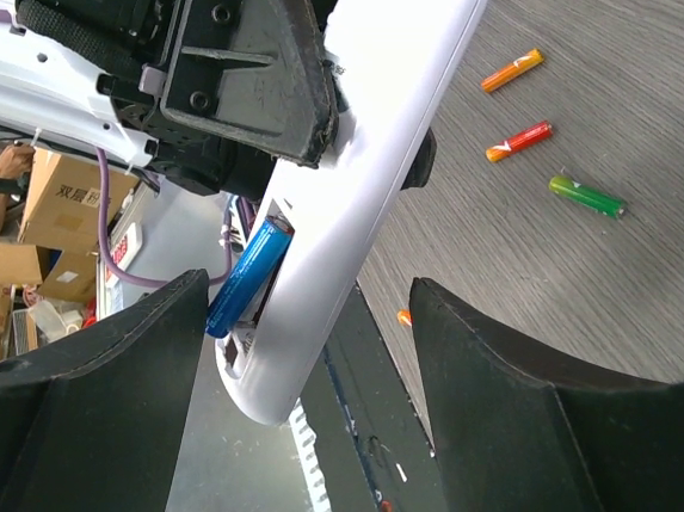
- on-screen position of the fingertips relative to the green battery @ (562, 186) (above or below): below
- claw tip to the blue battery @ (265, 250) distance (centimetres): 2.0
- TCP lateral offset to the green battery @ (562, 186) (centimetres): right 14.7
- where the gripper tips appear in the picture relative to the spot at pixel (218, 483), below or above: above
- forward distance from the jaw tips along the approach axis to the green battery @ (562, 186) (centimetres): 11.1
